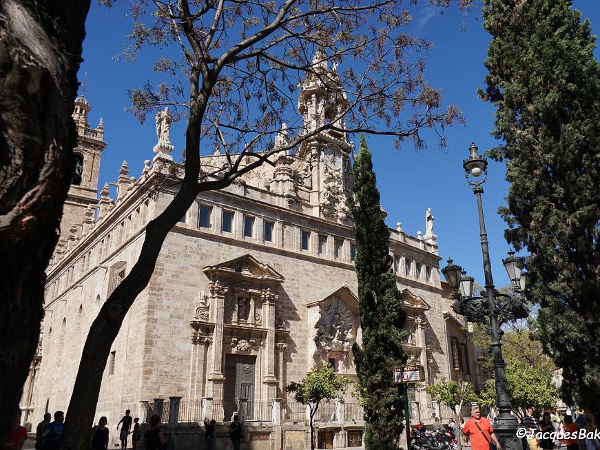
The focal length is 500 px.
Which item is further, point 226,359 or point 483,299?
point 226,359

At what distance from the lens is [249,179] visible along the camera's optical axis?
108ft

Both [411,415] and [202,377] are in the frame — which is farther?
[411,415]

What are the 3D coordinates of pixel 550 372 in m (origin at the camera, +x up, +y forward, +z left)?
(-10.41, 35.15, -17.71)

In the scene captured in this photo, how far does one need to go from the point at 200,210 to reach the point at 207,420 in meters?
10.3

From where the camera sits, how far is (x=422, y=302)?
1414 inches

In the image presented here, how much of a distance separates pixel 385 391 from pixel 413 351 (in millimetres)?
16966

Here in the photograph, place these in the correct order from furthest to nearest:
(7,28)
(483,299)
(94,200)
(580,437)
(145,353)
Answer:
(94,200) → (145,353) → (483,299) → (580,437) → (7,28)

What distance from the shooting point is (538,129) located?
1537 centimetres

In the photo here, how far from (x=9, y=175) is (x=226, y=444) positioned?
19964mm

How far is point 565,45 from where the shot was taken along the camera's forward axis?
15173mm

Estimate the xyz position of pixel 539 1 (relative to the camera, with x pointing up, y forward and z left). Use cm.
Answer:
(726, 1619, -779)

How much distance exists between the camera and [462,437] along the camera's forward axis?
96.5ft

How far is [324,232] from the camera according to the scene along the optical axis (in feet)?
103

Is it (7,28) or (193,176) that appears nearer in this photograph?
(7,28)

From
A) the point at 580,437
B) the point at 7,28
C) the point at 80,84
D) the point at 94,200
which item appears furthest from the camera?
the point at 94,200

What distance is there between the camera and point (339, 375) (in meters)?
28.1

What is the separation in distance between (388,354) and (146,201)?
45.0 feet

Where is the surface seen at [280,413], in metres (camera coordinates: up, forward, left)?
(-8.49, 22.64, 0.87)

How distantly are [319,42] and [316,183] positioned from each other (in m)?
21.9

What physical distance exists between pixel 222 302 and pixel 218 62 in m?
17.9

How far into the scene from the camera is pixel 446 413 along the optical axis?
3392cm

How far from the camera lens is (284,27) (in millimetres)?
9435
